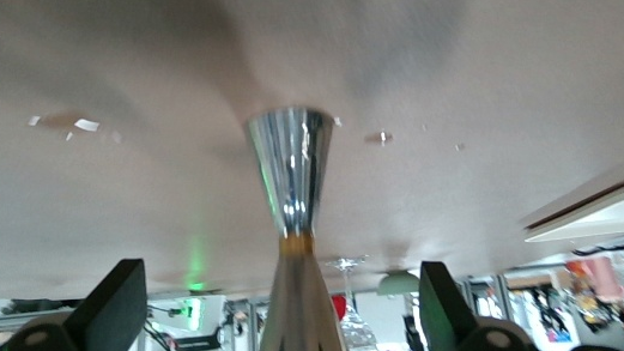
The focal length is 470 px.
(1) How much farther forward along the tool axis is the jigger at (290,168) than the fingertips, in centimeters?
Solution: 3.1
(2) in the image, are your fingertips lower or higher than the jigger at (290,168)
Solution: Lower.
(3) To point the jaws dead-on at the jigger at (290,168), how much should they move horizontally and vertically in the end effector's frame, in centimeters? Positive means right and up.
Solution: [0.2, 3.7]
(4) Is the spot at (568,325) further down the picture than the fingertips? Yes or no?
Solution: Yes.
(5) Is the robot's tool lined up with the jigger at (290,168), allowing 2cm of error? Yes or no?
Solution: No.
